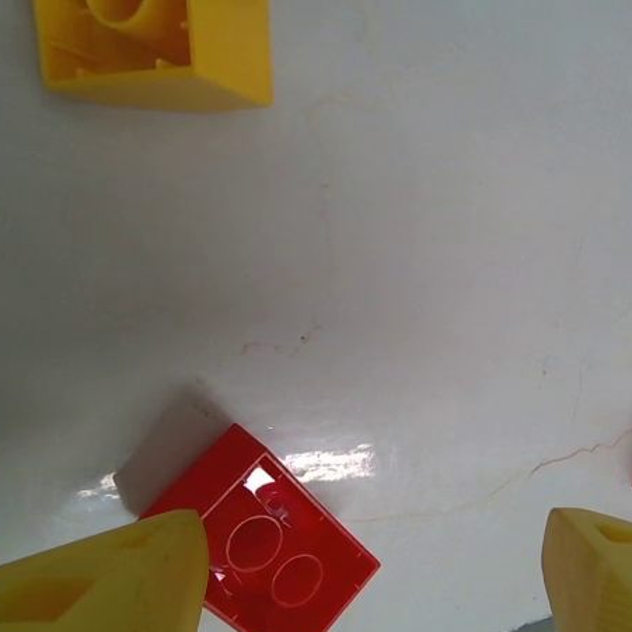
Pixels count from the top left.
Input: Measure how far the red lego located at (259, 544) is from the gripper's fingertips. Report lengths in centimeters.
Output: Roughly 3.5cm.
